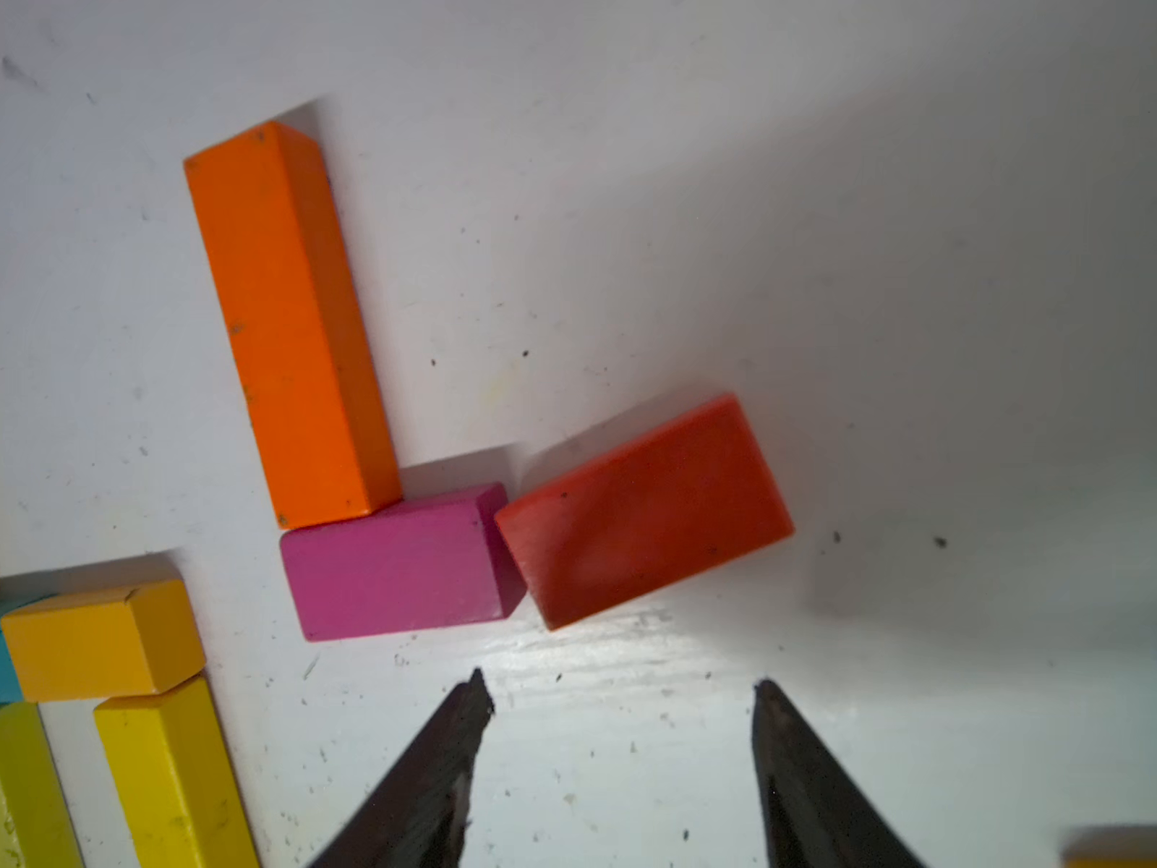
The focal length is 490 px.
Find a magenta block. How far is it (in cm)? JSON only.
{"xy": [411, 568], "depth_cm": 12.0}
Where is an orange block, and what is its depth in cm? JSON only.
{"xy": [262, 194], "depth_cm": 11.4}
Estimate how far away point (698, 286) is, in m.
0.11
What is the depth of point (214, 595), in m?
0.15
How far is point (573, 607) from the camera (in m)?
0.11
